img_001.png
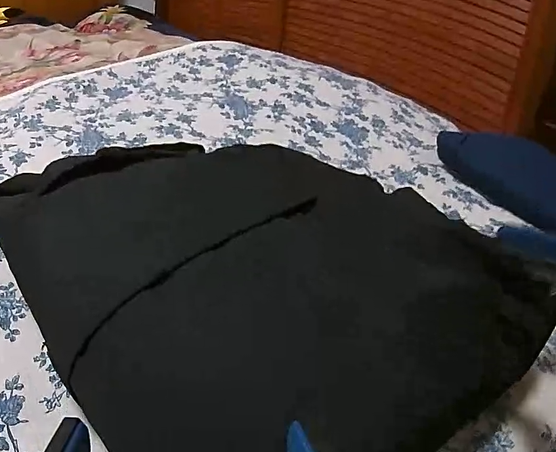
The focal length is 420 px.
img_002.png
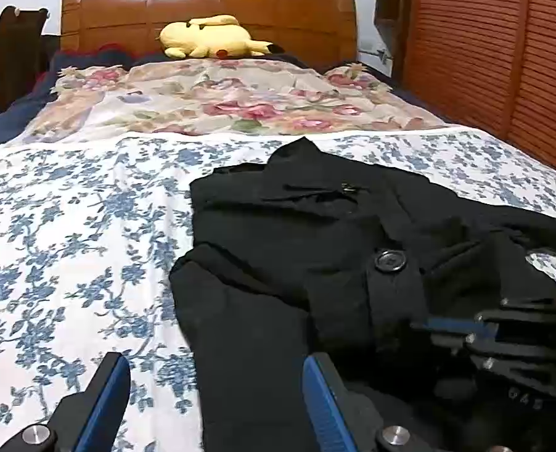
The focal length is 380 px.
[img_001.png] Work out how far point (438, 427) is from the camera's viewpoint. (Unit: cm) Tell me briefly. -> I'd estimate 15.0 cm.
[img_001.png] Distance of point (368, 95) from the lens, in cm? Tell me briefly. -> 69.9 cm or so.
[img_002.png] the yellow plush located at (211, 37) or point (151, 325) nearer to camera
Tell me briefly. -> Point (151, 325) is closer.
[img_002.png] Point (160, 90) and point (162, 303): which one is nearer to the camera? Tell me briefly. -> Point (162, 303) is nearer the lens.
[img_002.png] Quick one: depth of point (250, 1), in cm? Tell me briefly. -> Depth: 164.5 cm.
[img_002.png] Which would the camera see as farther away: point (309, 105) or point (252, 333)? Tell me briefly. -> That would be point (309, 105).
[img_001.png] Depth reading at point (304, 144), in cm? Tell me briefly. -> Somewhere near 53.8 cm.
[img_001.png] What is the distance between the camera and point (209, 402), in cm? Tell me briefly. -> Close to 14.0 cm.
